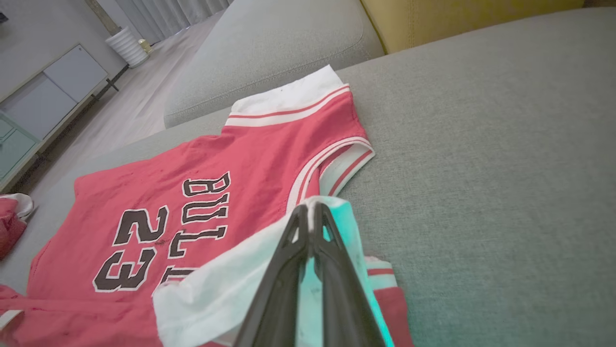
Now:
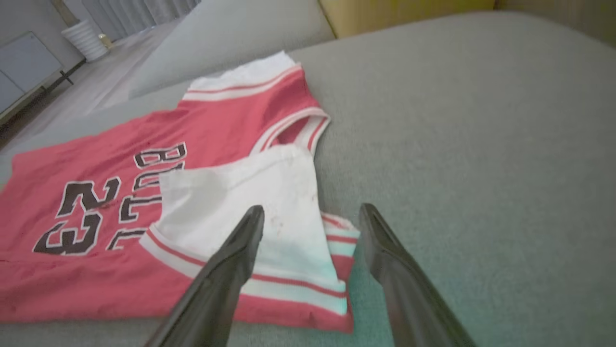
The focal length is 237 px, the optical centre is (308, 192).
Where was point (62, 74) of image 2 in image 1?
[108, 82]
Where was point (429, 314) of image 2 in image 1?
on the gripper
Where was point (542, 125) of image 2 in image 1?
out of view
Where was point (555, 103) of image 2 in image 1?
out of view
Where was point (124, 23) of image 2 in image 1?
[161, 26]
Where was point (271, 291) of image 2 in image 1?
out of view
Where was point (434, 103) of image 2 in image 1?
[550, 185]
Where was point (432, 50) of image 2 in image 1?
[530, 84]
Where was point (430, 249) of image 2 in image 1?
out of view
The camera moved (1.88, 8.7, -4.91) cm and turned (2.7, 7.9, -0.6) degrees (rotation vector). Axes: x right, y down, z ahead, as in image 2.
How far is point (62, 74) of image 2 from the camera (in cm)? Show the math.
In image 1: (108, 82)
Lens distortion: too large to triangulate
Estimated depth ≈ 215.2 cm
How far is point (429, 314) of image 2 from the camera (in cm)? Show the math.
In image 1: it moves with the camera, so can't triangulate
Estimated depth ≈ 6.2 cm
